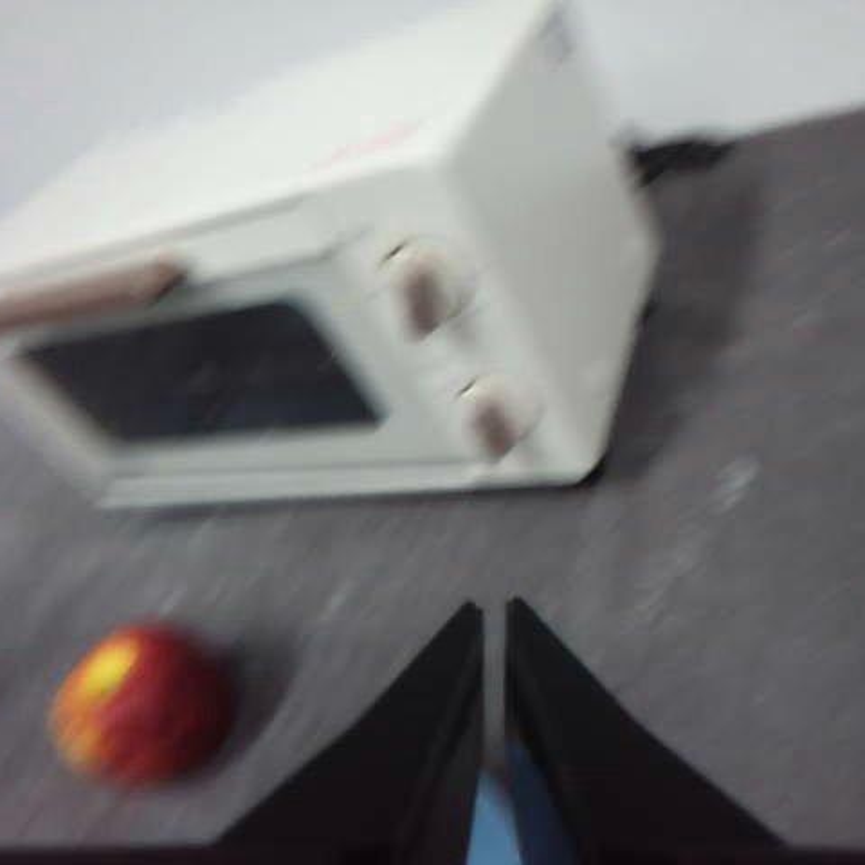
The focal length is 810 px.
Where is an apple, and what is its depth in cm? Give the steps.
Position in the image: (145, 707)
Opposite edges: (86, 656), (196, 766)
Span in the image = √((196 - 86)² + (766 - 656)²) = 156 px
True span ≈ 7.2 cm
Depth = focal length · true span / span in the image = 810 · 7.2 / 156 = 37.4 cm
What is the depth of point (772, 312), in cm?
47.9
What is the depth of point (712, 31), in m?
0.621
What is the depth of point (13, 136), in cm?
85.1
